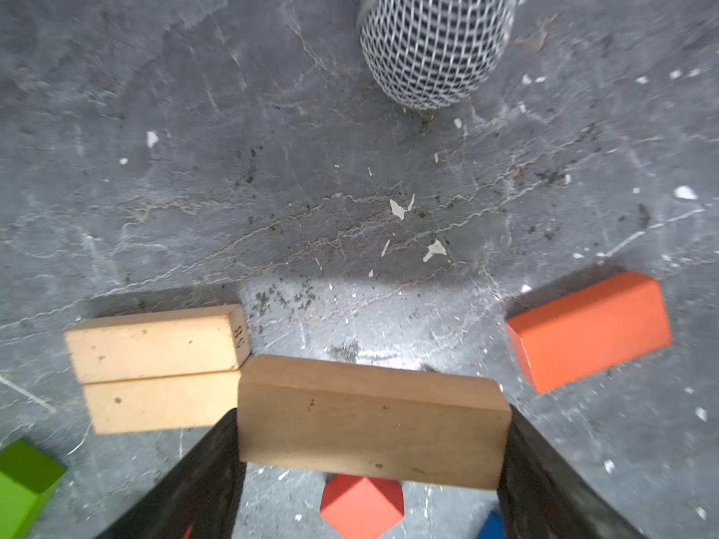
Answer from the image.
I need to know: is pixel x=86, y=496 nearer the camera than pixel x=611, y=237 is? Reply YES or NO. NO
Could you check if pixel x=570, y=219 is closer to the camera than 9 inches? Reply YES or NO. YES
What distance is pixel x=607, y=245 from the camera at, in inches? A rough figure will do. 5 inches
Tell which is farther away: pixel x=600, y=387 or pixel x=572, y=341. pixel x=600, y=387
